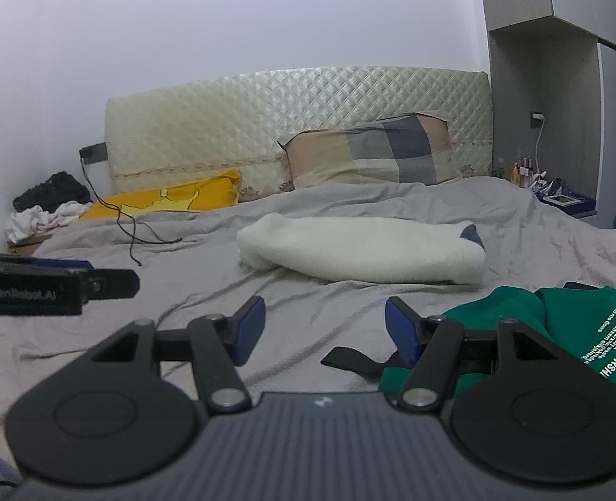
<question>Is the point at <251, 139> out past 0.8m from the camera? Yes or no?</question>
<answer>yes</answer>
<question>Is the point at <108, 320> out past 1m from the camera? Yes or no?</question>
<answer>no</answer>
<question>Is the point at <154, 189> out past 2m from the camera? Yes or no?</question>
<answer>no</answer>
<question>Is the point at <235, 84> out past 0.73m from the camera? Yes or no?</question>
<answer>yes</answer>
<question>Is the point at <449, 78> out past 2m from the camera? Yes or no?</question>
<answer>no</answer>
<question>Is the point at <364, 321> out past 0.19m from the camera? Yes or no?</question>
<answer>yes</answer>
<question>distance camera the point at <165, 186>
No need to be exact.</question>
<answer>1.3m</answer>
